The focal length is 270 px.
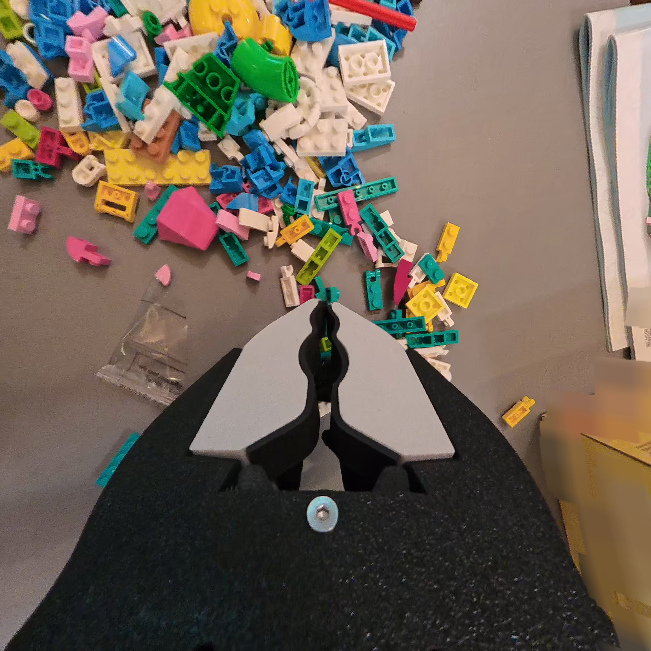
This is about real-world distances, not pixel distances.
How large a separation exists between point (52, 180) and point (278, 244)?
0.111 meters

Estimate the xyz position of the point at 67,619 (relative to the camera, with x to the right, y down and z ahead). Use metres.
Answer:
(-0.036, 0.042, 0.039)

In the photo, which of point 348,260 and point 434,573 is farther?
point 348,260

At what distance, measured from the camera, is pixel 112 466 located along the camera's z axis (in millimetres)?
147

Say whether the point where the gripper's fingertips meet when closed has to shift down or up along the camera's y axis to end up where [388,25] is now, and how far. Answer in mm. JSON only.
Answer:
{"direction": "up", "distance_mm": 143}

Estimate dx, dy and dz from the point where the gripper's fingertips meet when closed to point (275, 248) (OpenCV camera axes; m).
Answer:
(-0.028, -0.032, 0.006)

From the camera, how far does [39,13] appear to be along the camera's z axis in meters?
0.119

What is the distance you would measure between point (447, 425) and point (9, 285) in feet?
0.666

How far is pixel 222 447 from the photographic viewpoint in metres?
0.064

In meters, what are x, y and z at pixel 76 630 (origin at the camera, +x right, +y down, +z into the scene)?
(-0.034, 0.041, 0.037)

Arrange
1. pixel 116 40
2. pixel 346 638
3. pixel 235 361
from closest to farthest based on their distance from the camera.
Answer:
pixel 346 638 < pixel 235 361 < pixel 116 40

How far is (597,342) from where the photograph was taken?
0.181 m

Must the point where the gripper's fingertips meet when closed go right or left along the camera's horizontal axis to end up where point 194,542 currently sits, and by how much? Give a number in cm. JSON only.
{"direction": "left", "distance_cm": 2.2}

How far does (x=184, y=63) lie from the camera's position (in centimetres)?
12.1

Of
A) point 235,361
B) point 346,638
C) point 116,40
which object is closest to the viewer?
point 346,638

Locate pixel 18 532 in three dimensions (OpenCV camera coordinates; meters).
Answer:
(-0.166, 0.112, 0.148)

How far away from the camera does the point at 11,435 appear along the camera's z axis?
5.59 inches

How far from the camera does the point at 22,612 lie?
0.152 metres

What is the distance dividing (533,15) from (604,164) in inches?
3.64

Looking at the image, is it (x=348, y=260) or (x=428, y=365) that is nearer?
(x=428, y=365)

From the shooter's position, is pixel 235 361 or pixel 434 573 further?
pixel 235 361

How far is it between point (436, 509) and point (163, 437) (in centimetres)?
6.2

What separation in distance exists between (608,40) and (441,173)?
11.2cm

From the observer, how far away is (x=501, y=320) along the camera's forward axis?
0.170 meters

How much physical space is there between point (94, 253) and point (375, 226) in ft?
0.462

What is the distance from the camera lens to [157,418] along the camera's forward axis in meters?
0.070

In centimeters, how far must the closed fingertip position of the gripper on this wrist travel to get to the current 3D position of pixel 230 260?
5.7
